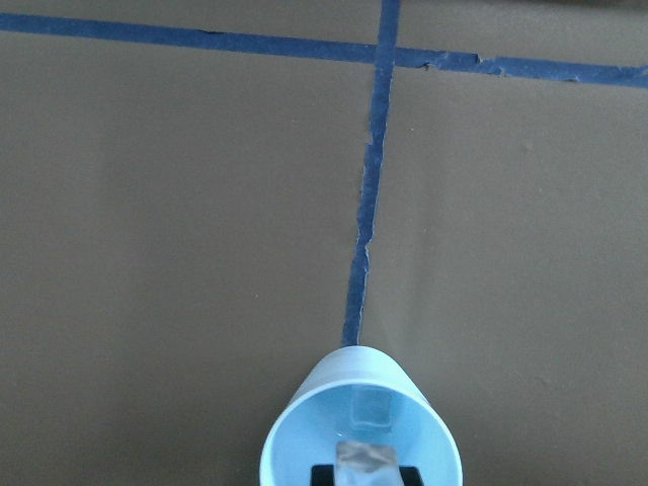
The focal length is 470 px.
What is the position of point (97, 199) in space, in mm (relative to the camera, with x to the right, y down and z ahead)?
(-128, -23, 264)

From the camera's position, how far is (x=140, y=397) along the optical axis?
0.27 meters

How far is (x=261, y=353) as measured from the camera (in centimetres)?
26.2

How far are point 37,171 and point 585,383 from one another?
1.065 feet

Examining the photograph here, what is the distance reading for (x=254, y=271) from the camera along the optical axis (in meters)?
0.26

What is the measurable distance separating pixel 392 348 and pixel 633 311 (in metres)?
0.13

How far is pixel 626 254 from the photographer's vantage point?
245mm

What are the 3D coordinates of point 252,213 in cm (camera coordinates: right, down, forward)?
(-4.0, -1.6, 25.8)

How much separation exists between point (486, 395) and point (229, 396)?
0.14 meters

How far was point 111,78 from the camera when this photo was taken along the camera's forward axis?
0.848 feet

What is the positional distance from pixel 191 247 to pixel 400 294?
0.388ft

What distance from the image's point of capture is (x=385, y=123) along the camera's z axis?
0.25 metres

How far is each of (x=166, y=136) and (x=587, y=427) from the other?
0.28 meters

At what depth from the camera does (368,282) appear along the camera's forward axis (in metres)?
0.26

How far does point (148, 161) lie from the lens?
260 millimetres

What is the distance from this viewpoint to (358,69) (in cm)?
24.9

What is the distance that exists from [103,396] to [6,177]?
0.14 metres

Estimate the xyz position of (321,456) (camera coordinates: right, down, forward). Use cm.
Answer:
(-0.2, 10.9, 23.8)
